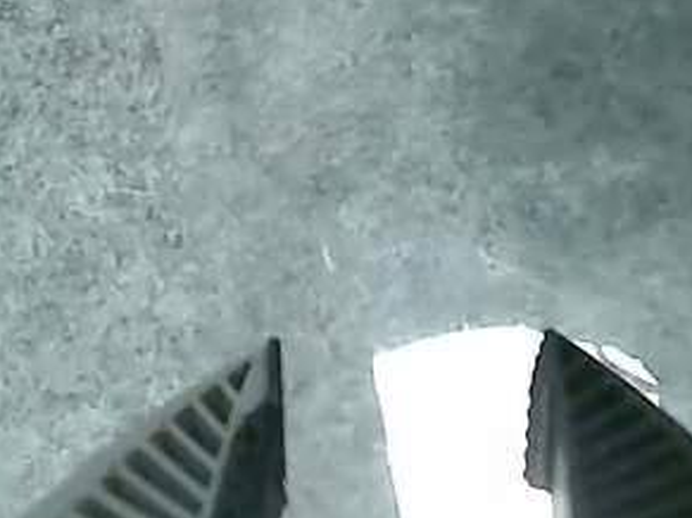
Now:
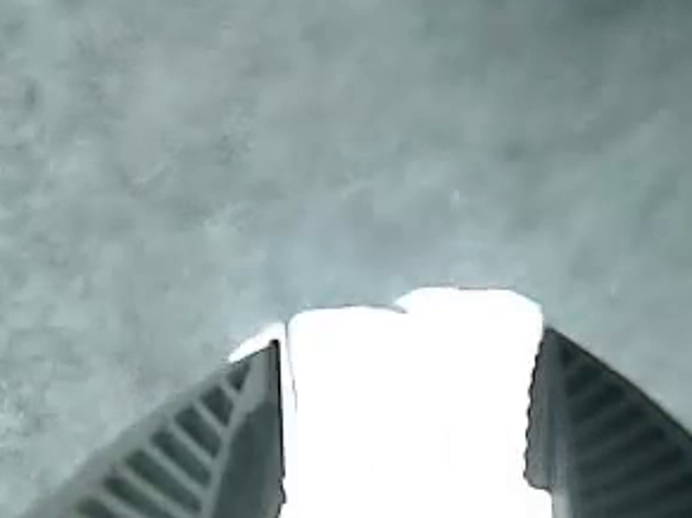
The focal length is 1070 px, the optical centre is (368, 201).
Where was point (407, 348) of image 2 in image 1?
hidden
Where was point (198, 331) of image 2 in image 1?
[324, 332]
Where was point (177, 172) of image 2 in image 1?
[309, 145]
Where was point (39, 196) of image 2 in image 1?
[152, 165]
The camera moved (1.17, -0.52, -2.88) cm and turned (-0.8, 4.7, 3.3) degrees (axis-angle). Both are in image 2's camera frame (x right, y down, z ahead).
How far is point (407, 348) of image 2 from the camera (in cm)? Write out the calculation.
In image 1: hidden, so can't triangulate
Estimated depth ≈ 20.3 cm
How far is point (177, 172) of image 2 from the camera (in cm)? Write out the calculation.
In image 1: (309, 145)
Lens distortion: small
Without the rotation = (309, 145) rotated by (0.8, -4.7, -3.3) degrees = (217, 136)
Disparity in x = 217 − 177 = 40 px
Pixels from centre = 217 − 368 = -151 px
Depth = (focal length × move right − pixels from centre × move ahead) ÷ disparity = (1070 × 1.17 − (-151) × (-2.88)) ÷ 40 = (1251.9 − 434.88) ÷ 40 = 817.02 ÷ 40 = 20.4 cm
